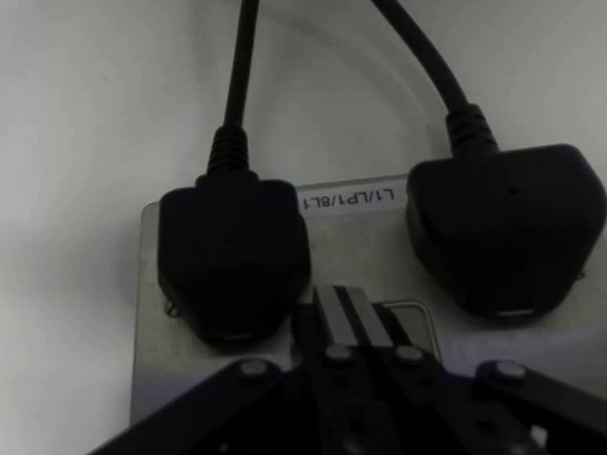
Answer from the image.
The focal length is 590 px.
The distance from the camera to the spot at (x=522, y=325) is 17.9 centimeters.
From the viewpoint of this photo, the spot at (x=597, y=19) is 25.3 centimeters away.
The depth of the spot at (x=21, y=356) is 17.9 centimeters.
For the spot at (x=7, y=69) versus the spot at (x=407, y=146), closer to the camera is the spot at (x=407, y=146).
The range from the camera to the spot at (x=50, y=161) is 22.5 centimeters.
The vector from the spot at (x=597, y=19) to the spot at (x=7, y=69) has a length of 24.8 centimeters.
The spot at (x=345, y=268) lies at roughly 19.1 centimeters from the camera.
